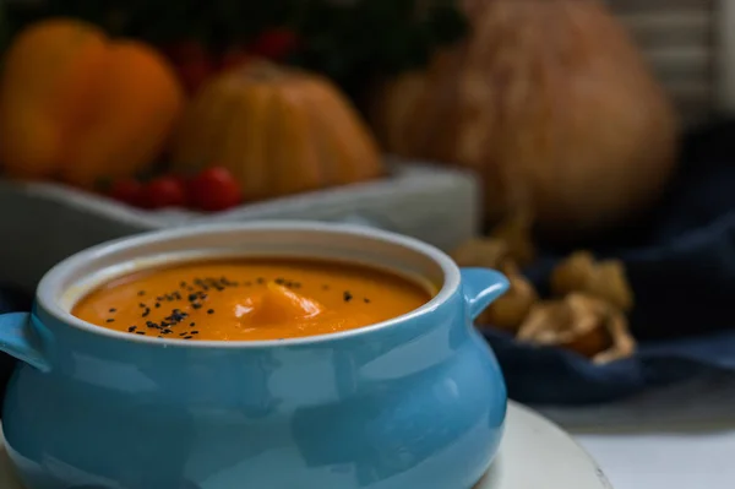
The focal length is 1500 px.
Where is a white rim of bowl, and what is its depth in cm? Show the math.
Position in the image: (161, 235)
Opposite edges: (39, 287), (458, 272)
Span in the image = √((458 - 39)² + (287 - 272)²) = 419 px
Real span ≈ 12.4 cm
Distance = focal length · real span / span in the image = 1500 · 12.4 / 419 = 44.4 cm
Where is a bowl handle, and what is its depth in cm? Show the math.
Position in the image: (482, 288)
Opposite edges: (467, 305), (496, 272)
Span in the image = √((496 - 467)² + (305 - 272)²) = 44 px
Real span ≈ 1.4 cm
Distance = focal length · real span / span in the image = 1500 · 1.4 / 44 = 47.7 cm
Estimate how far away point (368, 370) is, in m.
0.408
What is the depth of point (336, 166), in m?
0.664
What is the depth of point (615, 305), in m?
0.605
